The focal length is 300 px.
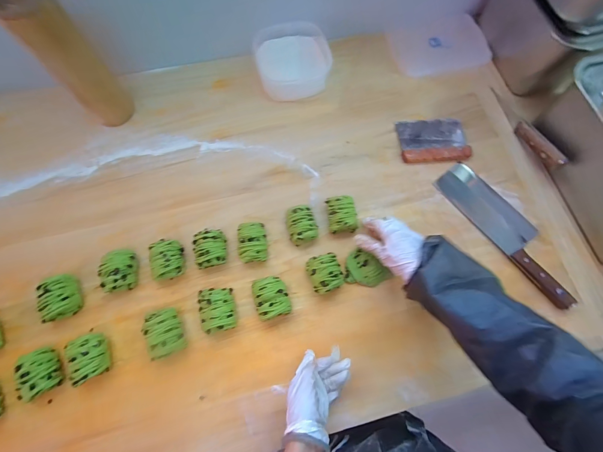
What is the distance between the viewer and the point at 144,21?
1.956ft

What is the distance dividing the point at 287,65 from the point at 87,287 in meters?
0.60

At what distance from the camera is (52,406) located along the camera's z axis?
1.592ft

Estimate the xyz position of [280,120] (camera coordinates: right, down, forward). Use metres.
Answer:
(-0.047, -0.240, 0.671)

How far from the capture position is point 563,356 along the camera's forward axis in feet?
1.02

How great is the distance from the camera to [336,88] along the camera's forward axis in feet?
2.21

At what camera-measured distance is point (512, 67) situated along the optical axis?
2.197 feet

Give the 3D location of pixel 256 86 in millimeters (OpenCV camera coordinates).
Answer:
(-101, -313, 661)

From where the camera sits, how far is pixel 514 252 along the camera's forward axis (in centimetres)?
56.9

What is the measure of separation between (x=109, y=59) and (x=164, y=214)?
0.32m

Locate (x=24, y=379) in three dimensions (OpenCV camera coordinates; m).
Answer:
(-0.417, 0.231, 0.444)

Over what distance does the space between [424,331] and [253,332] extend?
30.0 cm

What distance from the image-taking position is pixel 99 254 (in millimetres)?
549

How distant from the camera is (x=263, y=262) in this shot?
550 millimetres

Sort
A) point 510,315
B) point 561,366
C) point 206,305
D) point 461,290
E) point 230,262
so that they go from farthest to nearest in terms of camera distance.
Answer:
point 230,262, point 206,305, point 461,290, point 510,315, point 561,366

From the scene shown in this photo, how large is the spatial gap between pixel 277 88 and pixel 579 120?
1.911 feet

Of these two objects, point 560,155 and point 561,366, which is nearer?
point 561,366

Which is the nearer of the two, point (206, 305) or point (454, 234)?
point (206, 305)

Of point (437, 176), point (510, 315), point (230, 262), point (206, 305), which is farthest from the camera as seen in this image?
point (437, 176)

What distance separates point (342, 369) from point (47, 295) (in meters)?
0.49

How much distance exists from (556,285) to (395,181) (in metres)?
0.35

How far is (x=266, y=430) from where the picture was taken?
0.48 m
